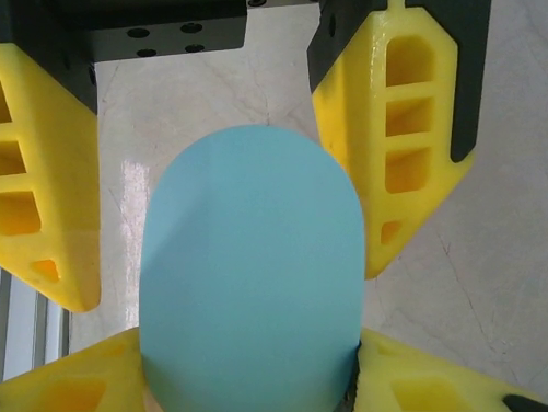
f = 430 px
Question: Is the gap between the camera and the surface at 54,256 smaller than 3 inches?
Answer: No.

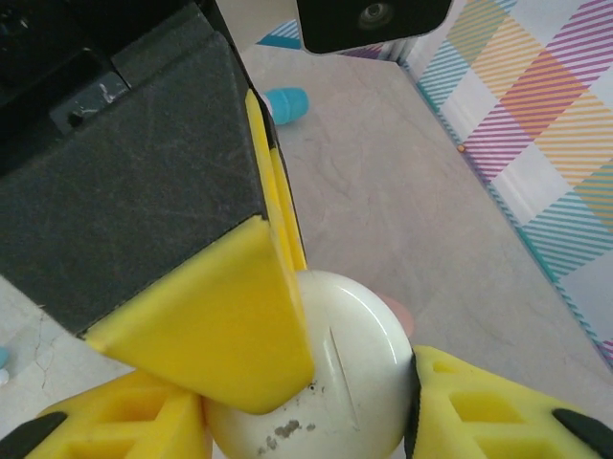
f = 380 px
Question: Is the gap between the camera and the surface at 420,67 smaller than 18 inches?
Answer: No.

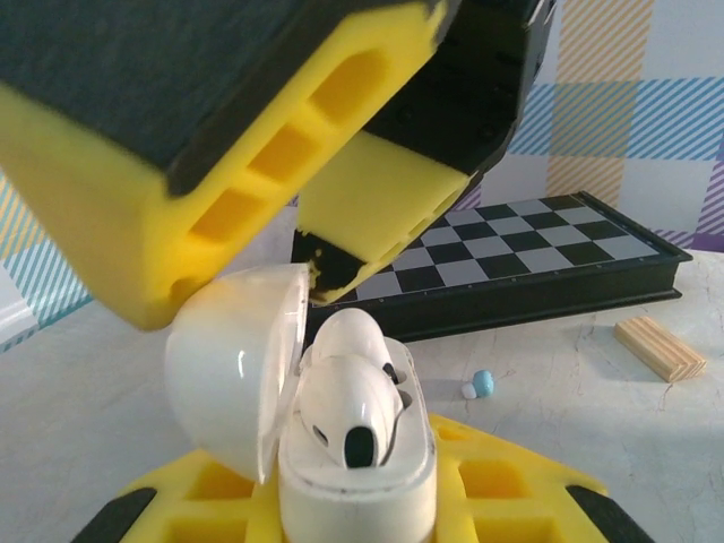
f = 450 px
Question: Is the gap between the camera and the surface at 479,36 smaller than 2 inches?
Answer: No.

